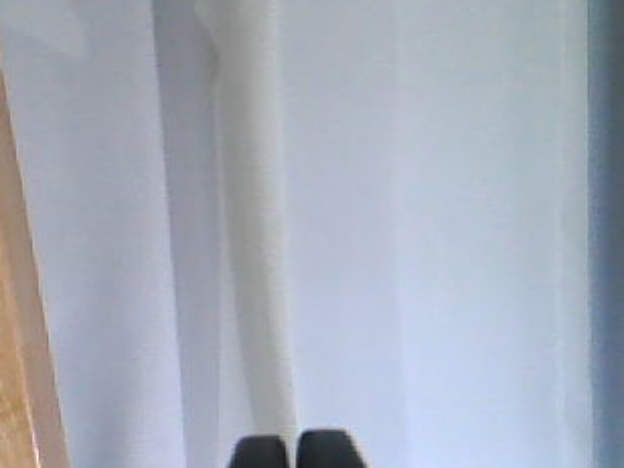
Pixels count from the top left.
The distance between the lens and the surface at (102, 258) is 30.4 inches.
The camera's distance to the surface at (515, 266) comes out to 29.3 inches.
The depth at the surface at (588, 78) is 30.4 inches.
The actual distance between the surface at (588, 78) and the surface at (94, 163) is close to 14.9 inches.
Along the camera's viewing axis, the surface at (402, 321) is 30.0 inches out.
Taking depth into account, the surface at (515, 266) and the surface at (469, 298) are 1.6 inches apart.
The surface at (402, 321) lies at a distance from the surface at (134, 398) of about 8.7 inches.
